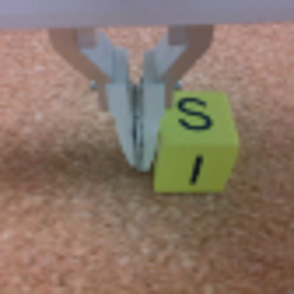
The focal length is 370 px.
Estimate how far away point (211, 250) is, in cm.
15.9
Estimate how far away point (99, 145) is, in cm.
19.4
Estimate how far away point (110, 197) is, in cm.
17.3
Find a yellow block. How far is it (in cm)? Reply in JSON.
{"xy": [201, 145], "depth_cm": 16.2}
